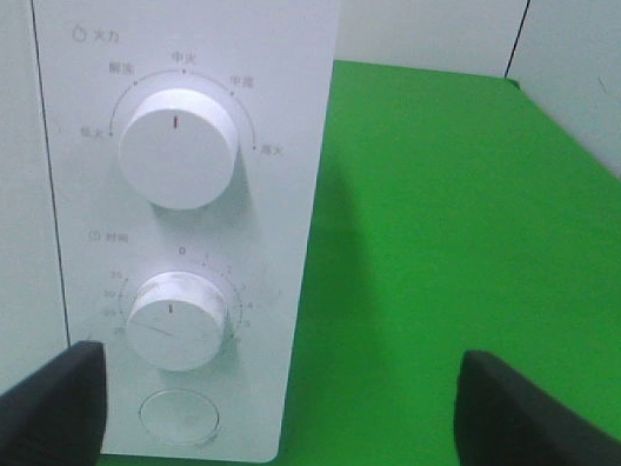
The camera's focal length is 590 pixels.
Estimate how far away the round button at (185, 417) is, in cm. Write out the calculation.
Actual span: about 3.6 cm
Opposite edges: (139, 417), (218, 417)
Span in the image = 218 - 139 = 79 px
Distance = focal length * actual span / span in the image = 590 * 3.6 / 79 = 26.9 cm
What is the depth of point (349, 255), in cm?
47.5
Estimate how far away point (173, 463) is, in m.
0.299
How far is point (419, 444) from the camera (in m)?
0.326
